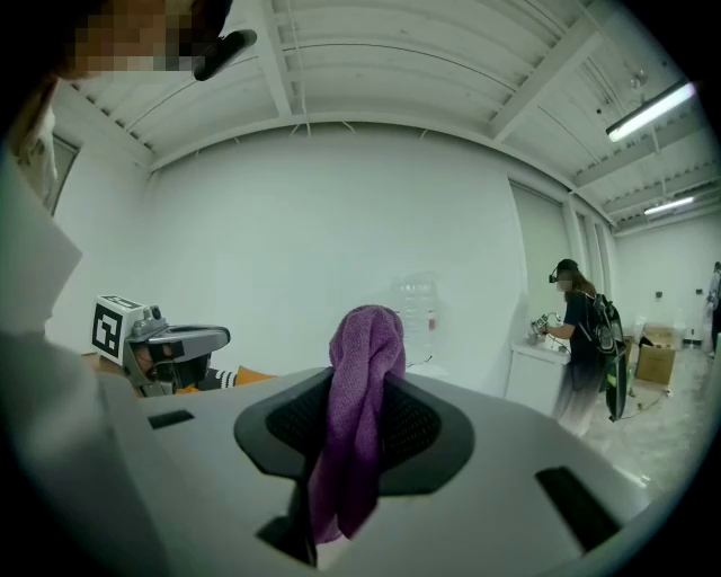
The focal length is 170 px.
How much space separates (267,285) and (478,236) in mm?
1795

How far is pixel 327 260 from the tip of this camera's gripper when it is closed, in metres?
1.163

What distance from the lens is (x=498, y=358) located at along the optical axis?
124.1 centimetres

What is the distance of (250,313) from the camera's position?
1.160 meters

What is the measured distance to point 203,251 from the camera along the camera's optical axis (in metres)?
1.167

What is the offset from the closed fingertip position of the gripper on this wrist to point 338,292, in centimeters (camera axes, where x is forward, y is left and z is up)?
(109.9, 15.8, 0.4)

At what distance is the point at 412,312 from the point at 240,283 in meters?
1.264

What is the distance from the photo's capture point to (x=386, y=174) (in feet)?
4.283

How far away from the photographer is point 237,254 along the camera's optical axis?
3.892ft

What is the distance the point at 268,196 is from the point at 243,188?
0.984 feet

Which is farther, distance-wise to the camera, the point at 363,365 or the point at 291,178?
the point at 291,178

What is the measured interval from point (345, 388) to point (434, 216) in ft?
4.914

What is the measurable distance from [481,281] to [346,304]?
3.749 ft

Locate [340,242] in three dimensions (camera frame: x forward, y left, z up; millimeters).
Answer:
(1234, 154, 316)

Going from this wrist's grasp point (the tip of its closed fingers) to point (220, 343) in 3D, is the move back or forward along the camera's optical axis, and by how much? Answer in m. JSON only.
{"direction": "forward", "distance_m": 0.070}

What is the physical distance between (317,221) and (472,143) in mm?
1975

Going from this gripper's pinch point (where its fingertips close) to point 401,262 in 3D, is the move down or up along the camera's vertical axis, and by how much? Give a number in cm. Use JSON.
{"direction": "up", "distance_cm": 22.8}

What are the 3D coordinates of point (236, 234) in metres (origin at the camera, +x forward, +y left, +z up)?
(1.197, 1.039, 0.419)

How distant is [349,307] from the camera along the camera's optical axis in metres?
1.199

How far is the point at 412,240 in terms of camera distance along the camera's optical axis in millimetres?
1264

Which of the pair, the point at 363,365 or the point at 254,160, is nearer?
the point at 363,365

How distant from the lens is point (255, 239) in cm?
120.4

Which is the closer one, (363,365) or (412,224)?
(363,365)

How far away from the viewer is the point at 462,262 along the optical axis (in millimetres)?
1278

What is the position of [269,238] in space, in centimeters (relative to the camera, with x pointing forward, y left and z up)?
(121.1, 71.4, 36.8)
